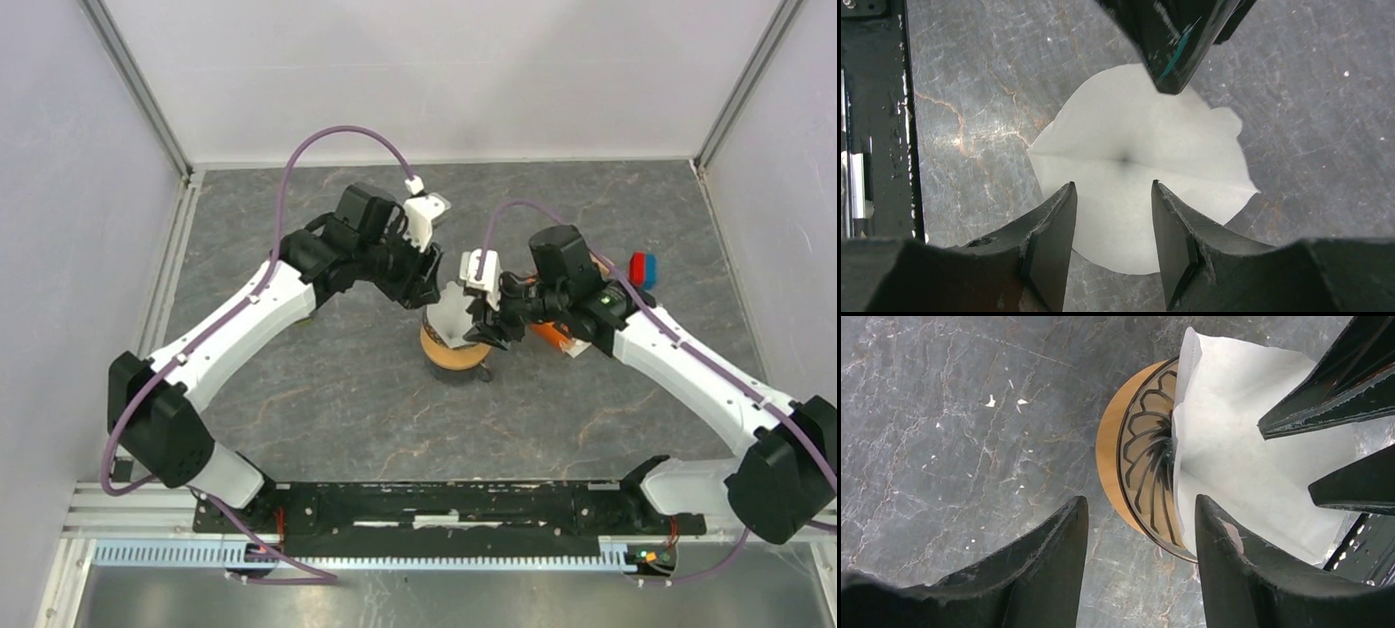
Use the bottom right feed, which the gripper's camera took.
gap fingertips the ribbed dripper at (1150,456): 3.8 cm
